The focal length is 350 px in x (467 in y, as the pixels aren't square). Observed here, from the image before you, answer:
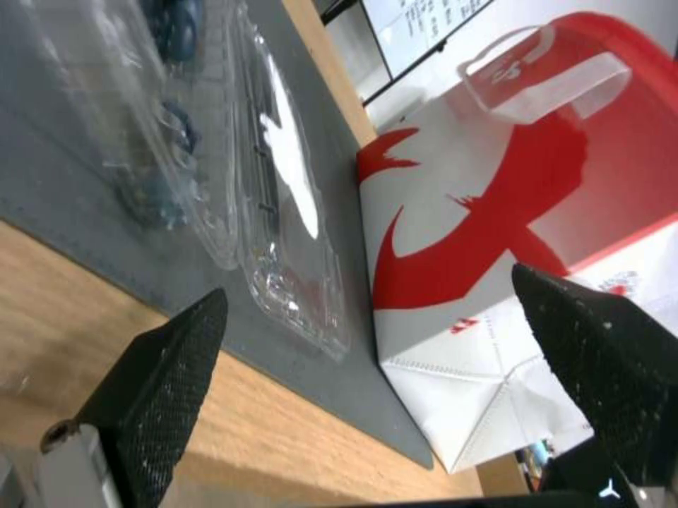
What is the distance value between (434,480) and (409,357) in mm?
137

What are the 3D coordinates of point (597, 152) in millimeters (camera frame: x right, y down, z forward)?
(209, -63, 265)

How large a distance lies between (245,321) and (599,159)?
0.282 meters

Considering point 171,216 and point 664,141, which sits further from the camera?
point 664,141

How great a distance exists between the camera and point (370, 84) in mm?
2894

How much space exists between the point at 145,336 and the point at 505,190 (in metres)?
0.299

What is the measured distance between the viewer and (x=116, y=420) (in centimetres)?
6.4

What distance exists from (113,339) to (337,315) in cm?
17.3

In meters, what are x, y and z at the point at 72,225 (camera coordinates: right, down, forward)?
(-0.083, -0.008, 0.107)

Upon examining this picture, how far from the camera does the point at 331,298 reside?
0.265m

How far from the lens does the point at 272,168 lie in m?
0.241

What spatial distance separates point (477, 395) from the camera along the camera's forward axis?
335 millimetres

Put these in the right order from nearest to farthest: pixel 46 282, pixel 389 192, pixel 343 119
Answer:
pixel 46 282, pixel 389 192, pixel 343 119

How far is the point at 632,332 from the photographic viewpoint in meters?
0.077

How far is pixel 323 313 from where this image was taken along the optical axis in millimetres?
243

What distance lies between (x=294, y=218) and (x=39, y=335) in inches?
6.71

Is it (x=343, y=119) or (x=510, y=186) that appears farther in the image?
(x=343, y=119)

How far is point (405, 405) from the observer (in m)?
0.329

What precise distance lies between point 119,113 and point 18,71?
0.100 feet

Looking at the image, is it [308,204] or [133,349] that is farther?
[308,204]

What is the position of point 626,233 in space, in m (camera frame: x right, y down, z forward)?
(0.207, -0.014, 0.237)

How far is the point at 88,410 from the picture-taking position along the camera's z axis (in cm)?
6.7

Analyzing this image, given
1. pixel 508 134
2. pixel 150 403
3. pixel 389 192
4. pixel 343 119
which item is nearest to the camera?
pixel 150 403
